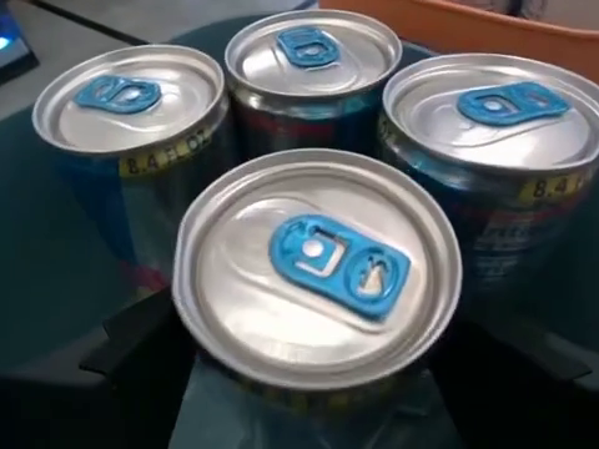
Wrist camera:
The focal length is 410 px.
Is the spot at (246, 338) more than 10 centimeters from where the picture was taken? no
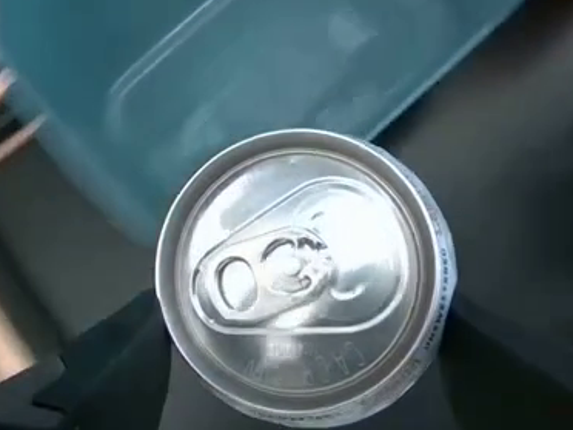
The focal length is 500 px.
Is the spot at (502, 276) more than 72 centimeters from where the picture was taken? no
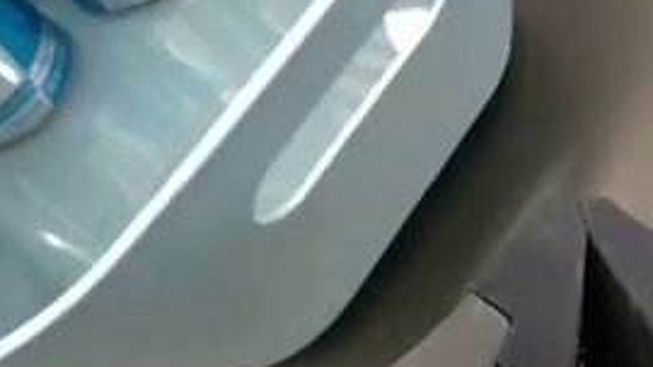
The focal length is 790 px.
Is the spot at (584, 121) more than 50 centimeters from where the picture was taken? no
